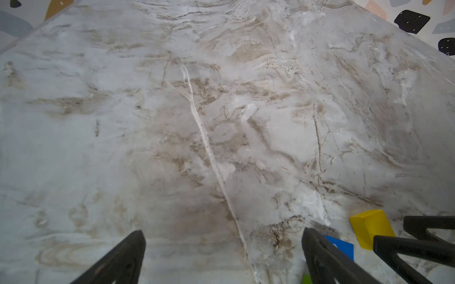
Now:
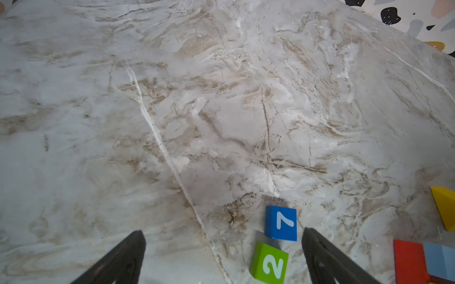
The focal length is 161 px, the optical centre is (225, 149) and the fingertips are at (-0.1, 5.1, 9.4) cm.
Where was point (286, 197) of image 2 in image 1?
[337, 227]
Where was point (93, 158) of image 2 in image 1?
[139, 151]
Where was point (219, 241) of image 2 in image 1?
[262, 266]
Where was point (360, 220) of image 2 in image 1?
[424, 270]
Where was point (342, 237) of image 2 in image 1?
out of view
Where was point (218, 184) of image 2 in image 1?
[264, 200]
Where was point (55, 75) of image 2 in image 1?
[114, 63]
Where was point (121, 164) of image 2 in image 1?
[167, 161]
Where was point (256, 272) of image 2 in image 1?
out of view
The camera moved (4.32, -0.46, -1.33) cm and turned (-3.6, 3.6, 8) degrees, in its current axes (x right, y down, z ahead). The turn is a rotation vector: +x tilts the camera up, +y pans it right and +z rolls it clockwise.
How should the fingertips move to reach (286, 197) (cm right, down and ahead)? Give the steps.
Match in image 1: (337, 227)
Lens distortion: small
With the camera's turn undone = (337, 227) rotated by (3.6, -3.6, -8) degrees = (328, 198)
Parallax in x = 328 − 286 = 42 px
Pixels from centre = 328 − 225 = 103 px
Depth = (focal length × move right − pixels from centre × move ahead) / parallax = (161 × 4.32 − 103 × (-1.33)) / 42 = (695.52 − (-136.99)) / 42 = 832.51 / 42 = 19.8 cm
Right of the camera ≈ 7.5 cm
Down from the camera ≈ 5.5 cm
From the fingertips = (right, down, depth) − fingertips = (7.5, 5.5, 19.8) − (-0.1, 5.1, 9.4) = (7.6, 0.4, 10.4) cm
Between the fingers? no
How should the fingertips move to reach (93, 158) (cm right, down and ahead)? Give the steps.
Match in image 1: (139, 151)
Lens distortion: small
With the camera's turn undone = (139, 151) rotated by (3.6, -3.6, -8) degrees = (126, 154)
Parallax in x = 126 − 93 = 33 px
Pixels from centre = 126 − 225 = -99 px
Depth = (focal length × move right − pixels from centre × move ahead) / parallax = (161 × 4.32 − (-99) × (-1.33)) / 33 = (695.52 − 131.67) / 33 = 563.85 / 33 = 17.1 cm
Right of the camera = (x − centre x) × depth / focal length = (93 − 225) × 17.1 / 161 = -14.0 cm
Down from the camera = (y − centre y) × depth / focal length = (158 − 149) × 17.1 / 161 = 1.0 cm
From the fingertips = (right, down, depth) − fingertips = (-14.0, 1.0, 17.1) − (-0.1, 5.1, 9.4) = (-13.9, -4.1, 7.7) cm
Between the fingers? no
